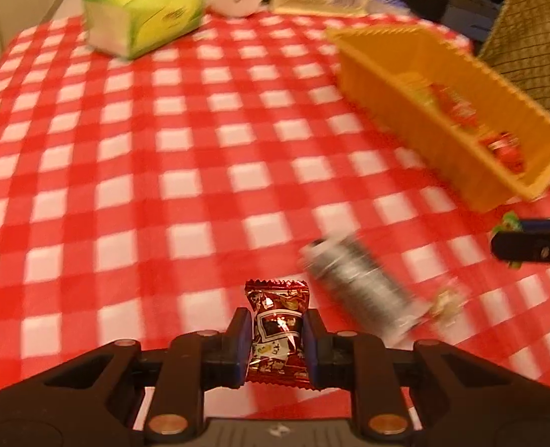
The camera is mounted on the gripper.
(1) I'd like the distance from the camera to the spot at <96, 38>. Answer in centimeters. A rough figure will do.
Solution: 40 cm
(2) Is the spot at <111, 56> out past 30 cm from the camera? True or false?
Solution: True
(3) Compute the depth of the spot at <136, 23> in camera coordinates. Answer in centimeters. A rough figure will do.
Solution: 37 cm
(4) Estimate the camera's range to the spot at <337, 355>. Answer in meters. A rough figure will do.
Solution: 0.10 m
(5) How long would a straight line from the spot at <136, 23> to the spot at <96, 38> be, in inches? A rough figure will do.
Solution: 3 in
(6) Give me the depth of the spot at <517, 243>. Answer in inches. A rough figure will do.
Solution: 8 in
